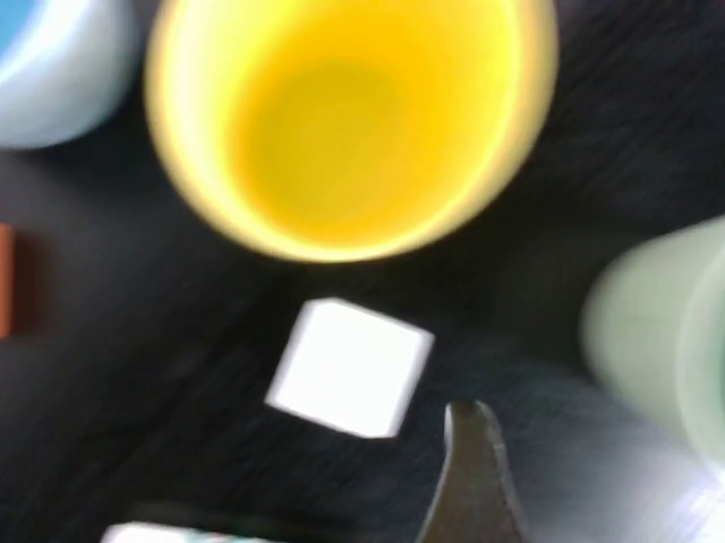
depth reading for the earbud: can't see any earbud
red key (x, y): not in view
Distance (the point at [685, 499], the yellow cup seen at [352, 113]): 16.9 centimetres
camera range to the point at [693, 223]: 23.4 centimetres
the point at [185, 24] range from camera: 14.7 centimetres
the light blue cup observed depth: 16.3 centimetres
